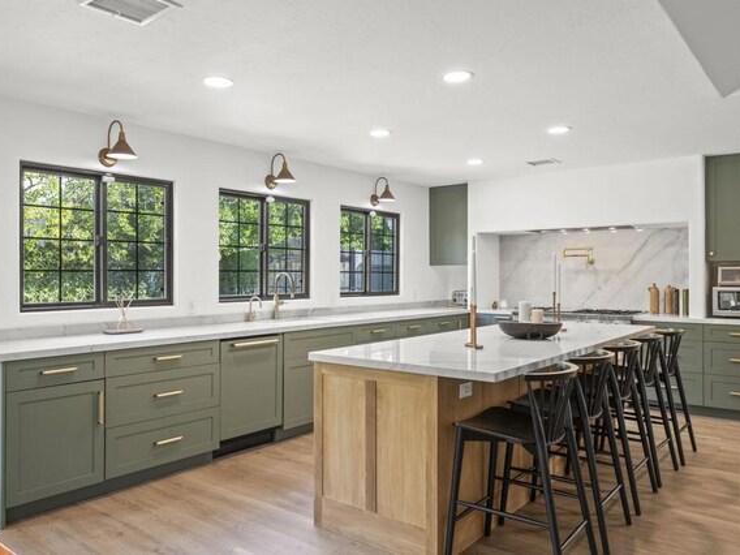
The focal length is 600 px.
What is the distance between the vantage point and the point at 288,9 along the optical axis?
2.54 meters

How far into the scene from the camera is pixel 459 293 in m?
7.75

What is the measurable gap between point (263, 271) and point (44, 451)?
256 centimetres

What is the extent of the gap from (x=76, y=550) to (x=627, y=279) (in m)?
5.69

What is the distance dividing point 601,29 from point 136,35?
214 centimetres

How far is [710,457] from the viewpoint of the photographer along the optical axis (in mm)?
4345

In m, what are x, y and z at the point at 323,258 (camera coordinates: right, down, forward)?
(-0.46, -0.19, 6.05)

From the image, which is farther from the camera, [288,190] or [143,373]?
[288,190]

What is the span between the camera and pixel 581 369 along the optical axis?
3098 mm

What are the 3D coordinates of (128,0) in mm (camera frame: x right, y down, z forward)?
(-980, -1123, 2431)

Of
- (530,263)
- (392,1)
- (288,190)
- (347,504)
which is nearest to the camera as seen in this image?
(392,1)

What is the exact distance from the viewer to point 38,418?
10.7 ft

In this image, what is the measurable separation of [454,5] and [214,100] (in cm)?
191

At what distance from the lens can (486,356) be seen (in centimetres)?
298

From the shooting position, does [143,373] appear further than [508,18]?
Yes

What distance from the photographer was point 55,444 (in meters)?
3.34

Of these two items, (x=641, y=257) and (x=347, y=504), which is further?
(x=641, y=257)

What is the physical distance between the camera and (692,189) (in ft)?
18.6

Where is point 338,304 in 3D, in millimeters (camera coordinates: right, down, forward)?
(-329, 275, 6206)

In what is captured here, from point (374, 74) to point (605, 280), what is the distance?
4.32 metres

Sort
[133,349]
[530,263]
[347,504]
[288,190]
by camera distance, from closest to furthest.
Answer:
[347,504] < [133,349] < [288,190] < [530,263]

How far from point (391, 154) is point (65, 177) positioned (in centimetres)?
275

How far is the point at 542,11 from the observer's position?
2566 millimetres
